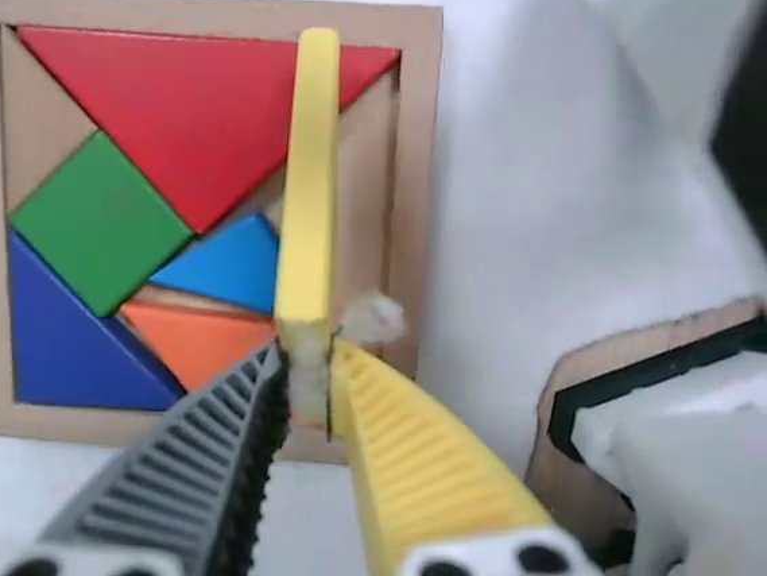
Judging by the image, how wide do you think the green square seen at 97,221 is?
Answer:
about 3.5 centimeters
Along the viewing direction, how far away is the red triangle seen at 196,107?
Answer:
about 15.2 centimeters
Straight-line distance, the dark blue triangle seen at 80,359 to the red triangle seen at 196,107?
Answer:
about 7.5 centimeters
